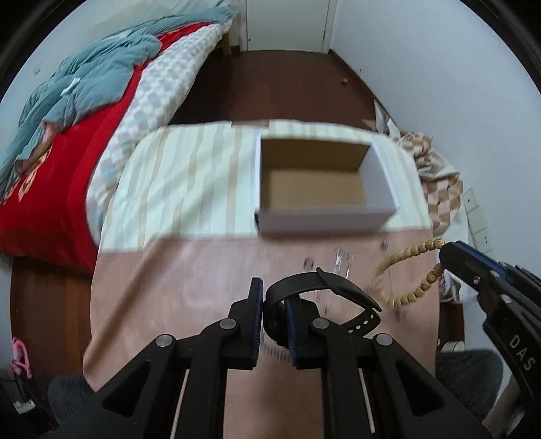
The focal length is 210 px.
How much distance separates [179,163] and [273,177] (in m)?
0.169

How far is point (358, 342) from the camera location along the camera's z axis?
0.229 ft

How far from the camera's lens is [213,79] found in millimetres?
1253

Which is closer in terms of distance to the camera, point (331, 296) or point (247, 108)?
point (331, 296)

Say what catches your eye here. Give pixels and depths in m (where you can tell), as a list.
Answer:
- striped cloth (189, 182): 0.312 m
- black watch (325, 290)
- table (189, 270): 0.261 m
- open box (325, 189): 0.317 m
- bed (67, 142)
- bead bracelet (406, 270)

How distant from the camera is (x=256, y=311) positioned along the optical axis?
0.090 m

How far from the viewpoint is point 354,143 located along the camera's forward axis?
0.909ft

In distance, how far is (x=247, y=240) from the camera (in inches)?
11.12

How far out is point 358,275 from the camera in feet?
0.873

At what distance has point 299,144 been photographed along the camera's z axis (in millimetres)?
286

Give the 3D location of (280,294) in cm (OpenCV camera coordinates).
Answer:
(0.4, 3.4, 10.2)

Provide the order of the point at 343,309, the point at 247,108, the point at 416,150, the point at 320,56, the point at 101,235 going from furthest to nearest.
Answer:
the point at 320,56
the point at 247,108
the point at 416,150
the point at 101,235
the point at 343,309

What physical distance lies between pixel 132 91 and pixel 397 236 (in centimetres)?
74.8

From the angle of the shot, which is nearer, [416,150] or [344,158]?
[344,158]

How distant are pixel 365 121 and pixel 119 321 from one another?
1.082 metres

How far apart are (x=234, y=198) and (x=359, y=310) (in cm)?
24.1

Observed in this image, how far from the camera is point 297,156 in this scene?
31.0cm

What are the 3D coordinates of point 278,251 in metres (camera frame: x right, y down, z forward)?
(0.009, 0.029, 0.278)
